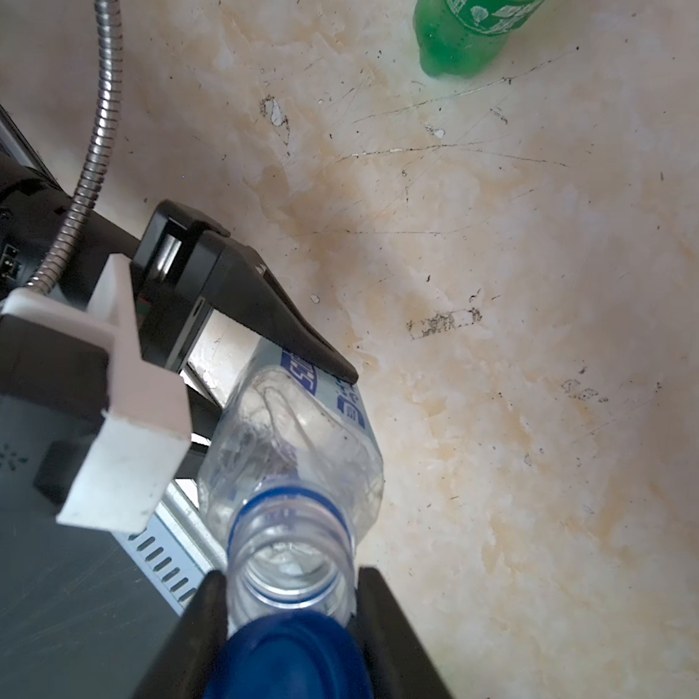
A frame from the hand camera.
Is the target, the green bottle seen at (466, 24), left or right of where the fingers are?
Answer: right
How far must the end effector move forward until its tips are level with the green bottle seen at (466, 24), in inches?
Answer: 8.9
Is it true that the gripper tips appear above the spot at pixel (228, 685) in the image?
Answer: yes
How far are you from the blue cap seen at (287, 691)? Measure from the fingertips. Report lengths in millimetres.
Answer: 24
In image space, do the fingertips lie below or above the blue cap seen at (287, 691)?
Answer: above
